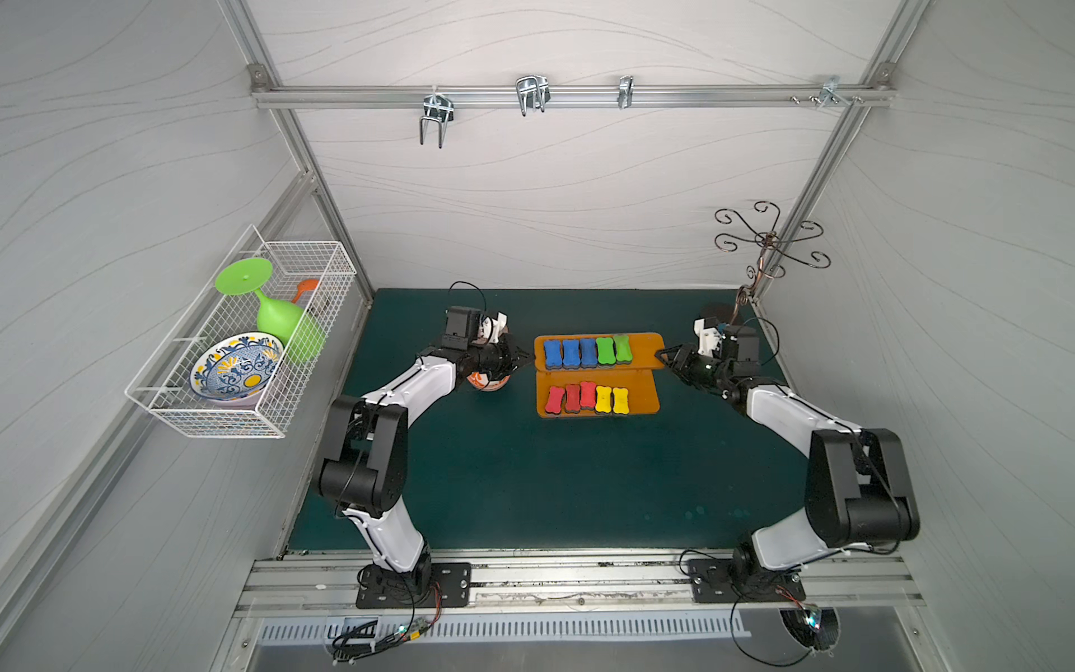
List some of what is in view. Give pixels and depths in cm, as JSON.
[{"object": "aluminium crossbar", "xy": [818, 96], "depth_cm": 79.4}, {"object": "metal jewelry stand", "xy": [770, 247], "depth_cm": 89.9}, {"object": "aluminium base rail", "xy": [501, 585], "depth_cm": 76.7}, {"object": "blue yellow patterned bowl", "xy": [240, 367], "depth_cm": 64.0}, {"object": "white wire basket", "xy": [256, 346], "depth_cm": 64.0}, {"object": "green plastic goblet", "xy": [247, 276], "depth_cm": 59.2}]
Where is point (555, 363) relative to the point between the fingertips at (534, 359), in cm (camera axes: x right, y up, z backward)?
4.4, -0.8, 2.8
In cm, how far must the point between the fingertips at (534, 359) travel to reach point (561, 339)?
7.5
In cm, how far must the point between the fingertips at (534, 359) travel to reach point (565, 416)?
17.0
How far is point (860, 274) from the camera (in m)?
0.873
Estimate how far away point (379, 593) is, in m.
0.743
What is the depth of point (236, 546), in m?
0.734
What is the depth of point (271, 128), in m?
0.849
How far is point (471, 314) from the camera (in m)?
0.767
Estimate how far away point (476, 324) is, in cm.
77.8
